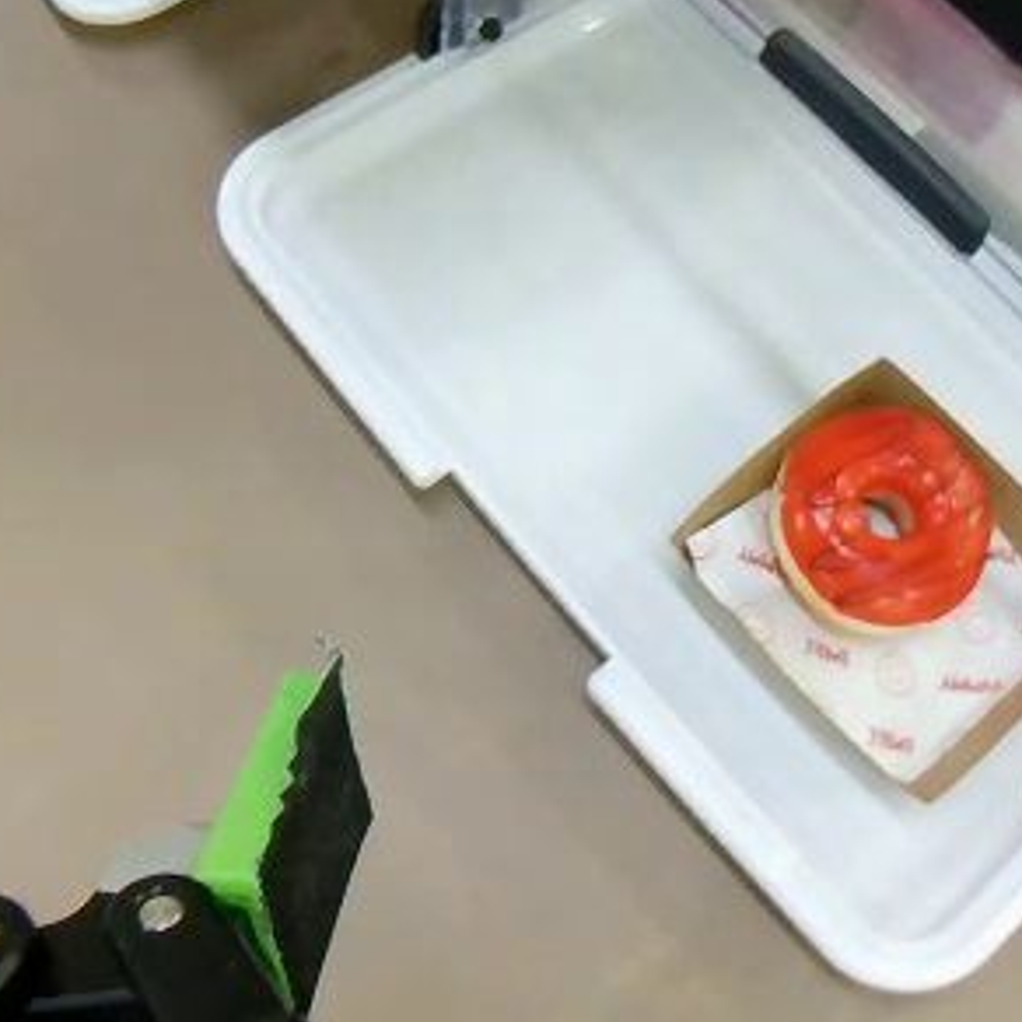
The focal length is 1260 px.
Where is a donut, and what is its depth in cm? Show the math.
Position in the image: (897, 463)
Endpoints: (863, 412), (899, 629)
Apparent span = √((899 − 863)² + (629 − 412)²) = 220 px
True span ≈ 9.0 cm
Depth = focal length × true span / apparent span = 1260 × 9.0 / 220 = 51.5 cm
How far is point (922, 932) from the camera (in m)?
0.444
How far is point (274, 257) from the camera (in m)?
0.518
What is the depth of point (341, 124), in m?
0.556
